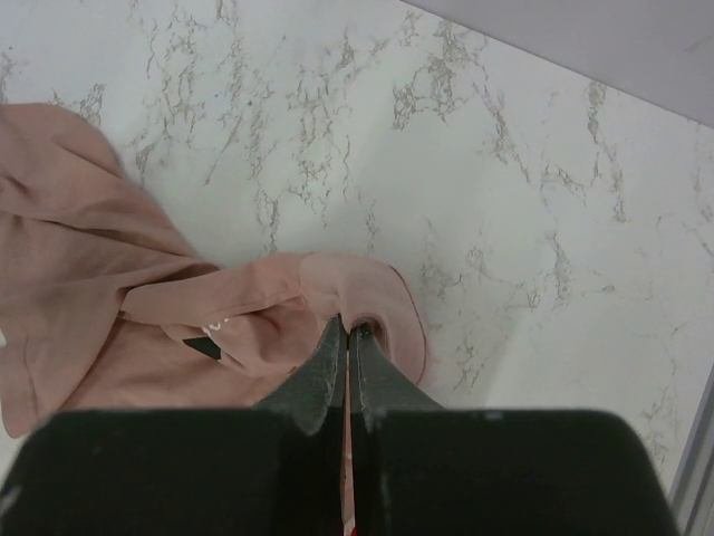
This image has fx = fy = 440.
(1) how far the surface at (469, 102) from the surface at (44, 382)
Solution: Approx. 485mm
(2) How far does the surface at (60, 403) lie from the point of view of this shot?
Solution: Approx. 383mm
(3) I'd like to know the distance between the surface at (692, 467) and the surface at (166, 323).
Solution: Approx. 490mm
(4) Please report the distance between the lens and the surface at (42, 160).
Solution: Approx. 424mm
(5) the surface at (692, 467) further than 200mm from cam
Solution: Yes
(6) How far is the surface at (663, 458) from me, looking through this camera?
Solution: Approx. 393mm
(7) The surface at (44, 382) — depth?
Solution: Approx. 387mm
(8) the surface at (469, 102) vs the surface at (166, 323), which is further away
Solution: The surface at (469, 102)
